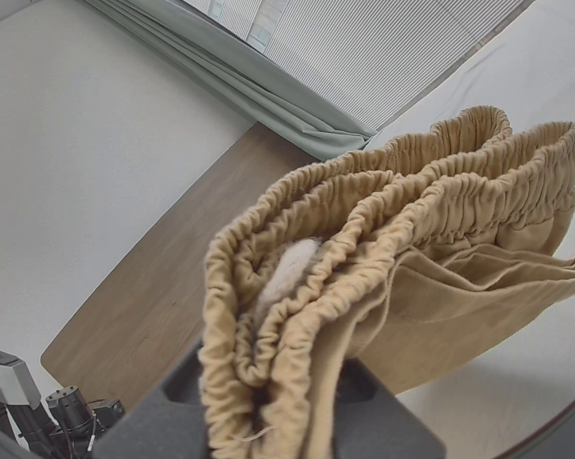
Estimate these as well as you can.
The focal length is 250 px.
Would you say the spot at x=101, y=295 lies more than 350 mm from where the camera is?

yes

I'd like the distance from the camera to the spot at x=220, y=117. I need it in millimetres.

The z-distance from the camera to the spot at x=220, y=117 is 1194 mm.

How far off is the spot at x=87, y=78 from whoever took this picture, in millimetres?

The depth of the spot at x=87, y=78 is 908 mm.

